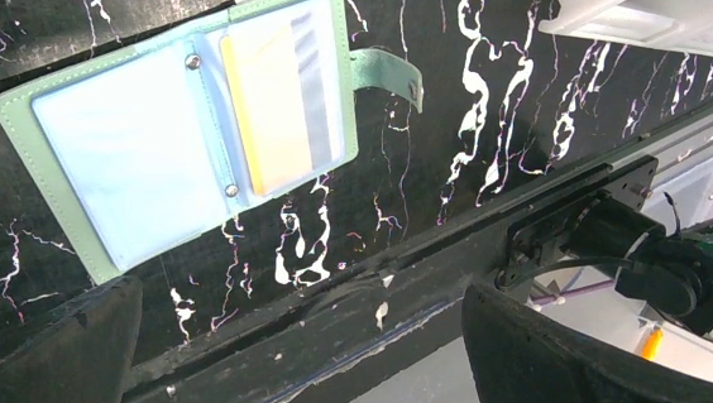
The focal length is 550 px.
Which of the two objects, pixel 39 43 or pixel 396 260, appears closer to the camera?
pixel 39 43

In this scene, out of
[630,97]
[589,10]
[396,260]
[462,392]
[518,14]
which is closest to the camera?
[589,10]

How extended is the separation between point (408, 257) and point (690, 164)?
0.398 meters

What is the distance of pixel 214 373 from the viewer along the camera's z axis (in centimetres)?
34.7

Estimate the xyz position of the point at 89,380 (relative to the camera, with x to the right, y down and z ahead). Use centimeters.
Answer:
(-5.7, 3.8, 10.9)

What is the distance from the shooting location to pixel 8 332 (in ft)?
0.800

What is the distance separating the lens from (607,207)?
1.644 ft

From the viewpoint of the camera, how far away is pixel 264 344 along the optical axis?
36.3 centimetres

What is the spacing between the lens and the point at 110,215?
239mm

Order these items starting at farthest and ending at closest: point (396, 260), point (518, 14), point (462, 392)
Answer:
point (462, 392), point (396, 260), point (518, 14)

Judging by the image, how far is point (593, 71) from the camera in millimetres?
428

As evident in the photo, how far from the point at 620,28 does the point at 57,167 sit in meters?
0.326

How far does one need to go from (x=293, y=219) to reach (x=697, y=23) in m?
0.283

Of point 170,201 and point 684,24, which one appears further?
point 684,24

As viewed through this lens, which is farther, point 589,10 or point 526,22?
point 526,22

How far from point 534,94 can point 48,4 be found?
0.312 metres

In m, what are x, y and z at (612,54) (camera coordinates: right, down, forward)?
(0.191, -0.110, 0.432)

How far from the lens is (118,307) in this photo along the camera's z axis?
4.99 inches

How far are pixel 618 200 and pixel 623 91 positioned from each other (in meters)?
0.124

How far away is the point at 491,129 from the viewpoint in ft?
1.276

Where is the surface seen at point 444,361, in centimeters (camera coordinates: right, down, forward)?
(8.2, 15.3, 52.1)

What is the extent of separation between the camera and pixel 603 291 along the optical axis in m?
0.671

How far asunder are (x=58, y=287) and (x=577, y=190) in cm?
42.4
